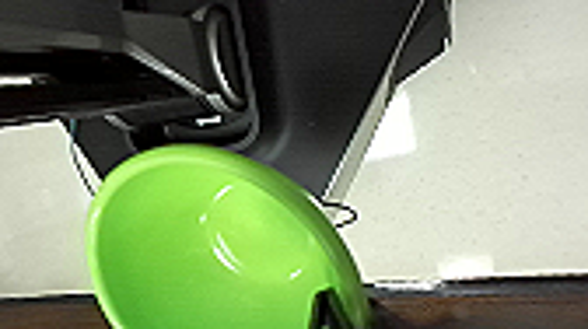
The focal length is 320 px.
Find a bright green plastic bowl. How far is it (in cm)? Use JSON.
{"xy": [215, 246], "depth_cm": 17.3}
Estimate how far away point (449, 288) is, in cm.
74.8
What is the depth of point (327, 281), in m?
0.152
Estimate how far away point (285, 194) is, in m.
0.130
